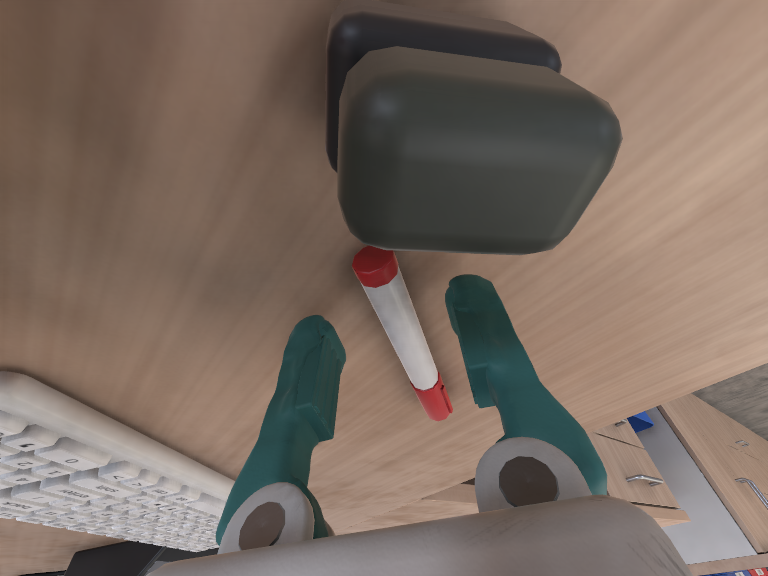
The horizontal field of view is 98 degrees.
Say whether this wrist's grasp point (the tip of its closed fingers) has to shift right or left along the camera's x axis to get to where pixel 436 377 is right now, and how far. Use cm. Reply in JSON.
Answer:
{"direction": "right", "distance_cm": 2.4}

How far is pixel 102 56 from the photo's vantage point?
0.076 m

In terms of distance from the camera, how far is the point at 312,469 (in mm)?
298

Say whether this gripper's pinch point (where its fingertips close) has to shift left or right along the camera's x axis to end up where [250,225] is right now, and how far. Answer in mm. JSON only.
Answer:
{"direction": "left", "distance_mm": 48}

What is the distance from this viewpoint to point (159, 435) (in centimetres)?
21.9

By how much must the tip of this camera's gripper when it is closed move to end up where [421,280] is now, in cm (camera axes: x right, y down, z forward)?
(1.2, -1.6, 1.6)

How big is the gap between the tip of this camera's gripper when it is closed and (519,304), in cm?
6.9

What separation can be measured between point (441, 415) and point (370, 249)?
0.128 metres

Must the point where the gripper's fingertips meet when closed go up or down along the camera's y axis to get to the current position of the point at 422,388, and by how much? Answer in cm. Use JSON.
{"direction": "down", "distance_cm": 4.0}

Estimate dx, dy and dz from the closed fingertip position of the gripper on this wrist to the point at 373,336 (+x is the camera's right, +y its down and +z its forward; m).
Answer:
(-0.008, 0.011, 0.041)

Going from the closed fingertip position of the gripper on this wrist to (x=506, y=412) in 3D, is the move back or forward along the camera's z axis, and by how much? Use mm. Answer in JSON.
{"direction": "back", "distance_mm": 51}

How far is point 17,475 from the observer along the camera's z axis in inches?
7.45

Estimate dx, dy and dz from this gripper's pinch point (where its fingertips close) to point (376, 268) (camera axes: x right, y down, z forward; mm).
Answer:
(-6, -19, -10)

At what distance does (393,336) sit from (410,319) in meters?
0.012

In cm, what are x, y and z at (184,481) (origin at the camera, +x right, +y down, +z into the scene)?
(-14.8, 14.3, 24.8)

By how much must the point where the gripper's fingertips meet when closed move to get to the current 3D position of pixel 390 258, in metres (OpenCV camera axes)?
(-0.001, -0.023, -0.008)

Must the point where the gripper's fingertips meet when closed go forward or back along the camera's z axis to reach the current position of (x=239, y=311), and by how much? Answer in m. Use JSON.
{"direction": "forward", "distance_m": 0.019}

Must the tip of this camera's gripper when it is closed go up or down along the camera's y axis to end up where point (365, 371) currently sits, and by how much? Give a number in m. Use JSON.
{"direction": "down", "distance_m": 0.034}

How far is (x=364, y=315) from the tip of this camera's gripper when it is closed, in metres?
0.031
